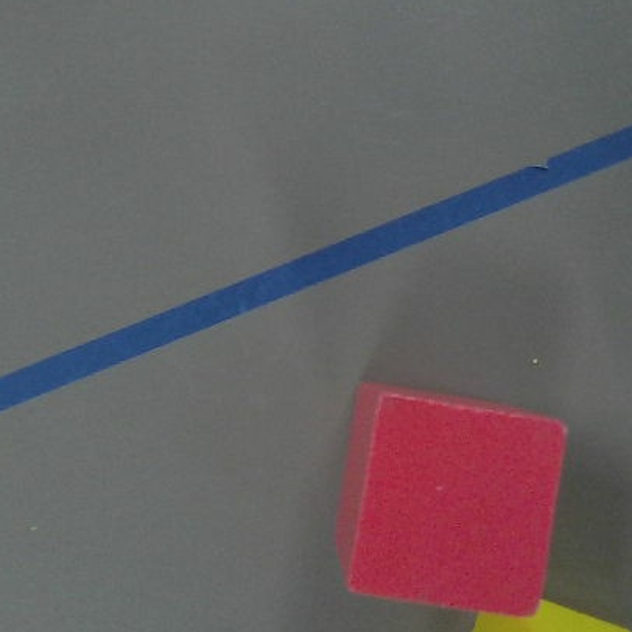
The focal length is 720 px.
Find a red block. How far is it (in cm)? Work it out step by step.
Location: (452, 484)
Edge pixels: (433, 603), (464, 399)
Span in pixels = sqrt((464 - 433)^2 + (603 - 399)^2) = 206 px
Actual span ≈ 5.1 cm
Depth = focal length * actual span / span in pixels = 720 * 5.1 / 206 = 17.8 cm
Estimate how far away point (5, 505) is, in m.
0.225
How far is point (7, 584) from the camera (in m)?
0.224
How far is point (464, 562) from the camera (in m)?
0.182
